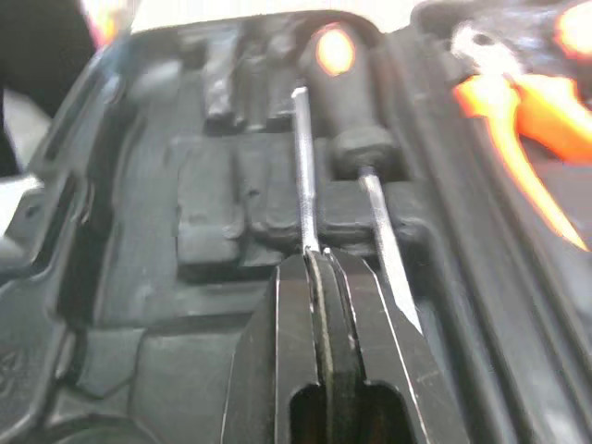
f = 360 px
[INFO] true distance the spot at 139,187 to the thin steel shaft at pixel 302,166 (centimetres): 8.0
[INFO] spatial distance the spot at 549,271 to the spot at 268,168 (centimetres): 9.7
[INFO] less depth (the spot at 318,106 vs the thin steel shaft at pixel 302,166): thin steel shaft at pixel 302,166
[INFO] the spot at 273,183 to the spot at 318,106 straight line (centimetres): 4.0
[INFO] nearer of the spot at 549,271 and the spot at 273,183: spot at 549,271
